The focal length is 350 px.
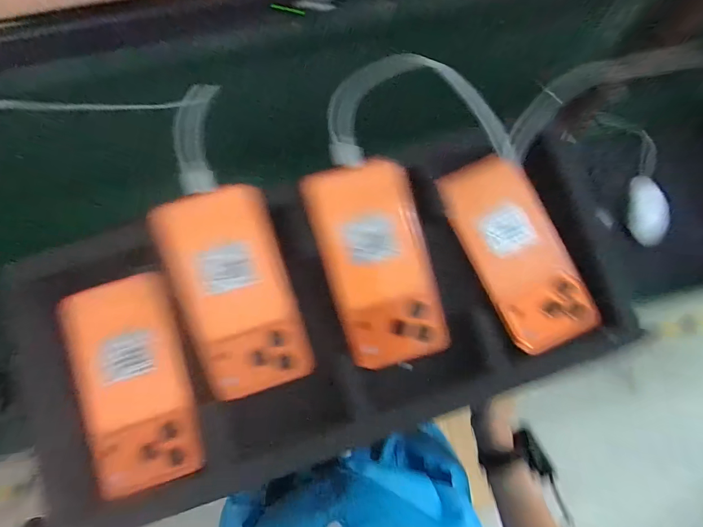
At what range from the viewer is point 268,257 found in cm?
28.5

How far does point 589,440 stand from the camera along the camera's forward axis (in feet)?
1.462

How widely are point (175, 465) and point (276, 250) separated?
0.600ft

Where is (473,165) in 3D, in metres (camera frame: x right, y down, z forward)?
(0.107, -0.086, 0.304)

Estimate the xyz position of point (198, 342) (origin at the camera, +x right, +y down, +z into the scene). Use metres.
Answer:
(-0.120, 0.062, 0.273)

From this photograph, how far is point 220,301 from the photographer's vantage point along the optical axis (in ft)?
0.909

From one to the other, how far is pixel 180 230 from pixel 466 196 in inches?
9.46

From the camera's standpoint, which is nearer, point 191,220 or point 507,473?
point 191,220

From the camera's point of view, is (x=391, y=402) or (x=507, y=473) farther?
(x=507, y=473)

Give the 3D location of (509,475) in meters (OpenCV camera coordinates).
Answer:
(0.198, 0.265, 0.435)

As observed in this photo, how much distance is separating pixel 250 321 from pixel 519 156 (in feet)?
0.875

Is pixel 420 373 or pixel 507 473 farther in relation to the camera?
pixel 507 473

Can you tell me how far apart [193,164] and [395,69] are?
17.2cm

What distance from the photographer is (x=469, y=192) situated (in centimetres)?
30.7

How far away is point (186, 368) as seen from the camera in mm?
279

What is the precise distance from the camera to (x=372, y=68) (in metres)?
0.265

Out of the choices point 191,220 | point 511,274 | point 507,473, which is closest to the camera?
point 191,220

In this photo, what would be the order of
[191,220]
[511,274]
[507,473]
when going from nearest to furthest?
[191,220] → [511,274] → [507,473]

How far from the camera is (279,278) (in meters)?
0.285

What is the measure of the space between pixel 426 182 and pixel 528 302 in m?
0.134

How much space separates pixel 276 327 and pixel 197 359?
66mm

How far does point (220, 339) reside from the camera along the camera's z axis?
275 millimetres

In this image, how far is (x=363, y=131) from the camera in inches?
11.48
